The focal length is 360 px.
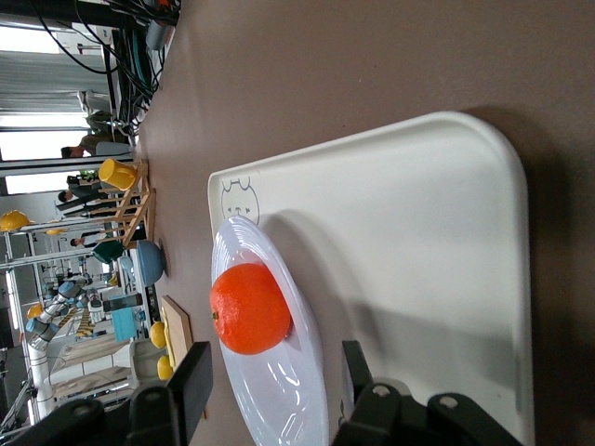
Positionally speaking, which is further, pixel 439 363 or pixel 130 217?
pixel 130 217

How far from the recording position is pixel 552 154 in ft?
0.40

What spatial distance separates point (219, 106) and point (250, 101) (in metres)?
0.10

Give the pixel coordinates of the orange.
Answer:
(249, 308)

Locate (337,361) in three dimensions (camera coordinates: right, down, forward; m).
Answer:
(0.027, 0.098, 0.257)

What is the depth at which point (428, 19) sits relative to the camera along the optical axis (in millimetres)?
157

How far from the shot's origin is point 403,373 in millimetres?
197

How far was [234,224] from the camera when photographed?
1.054 ft

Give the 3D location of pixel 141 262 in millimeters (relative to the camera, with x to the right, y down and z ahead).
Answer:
(-429, 103, 973)

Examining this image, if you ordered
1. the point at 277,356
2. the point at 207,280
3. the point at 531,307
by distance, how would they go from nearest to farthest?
the point at 531,307 < the point at 277,356 < the point at 207,280

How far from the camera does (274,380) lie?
356mm

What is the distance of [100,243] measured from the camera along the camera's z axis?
1.08m

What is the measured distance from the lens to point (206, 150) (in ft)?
1.59

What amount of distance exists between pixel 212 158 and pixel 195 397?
0.37 meters

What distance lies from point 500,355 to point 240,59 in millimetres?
323

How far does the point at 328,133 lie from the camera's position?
23.4 cm

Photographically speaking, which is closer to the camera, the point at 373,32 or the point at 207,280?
the point at 373,32

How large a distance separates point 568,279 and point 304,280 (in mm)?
186

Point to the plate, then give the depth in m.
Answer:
(279, 400), 0.345 m
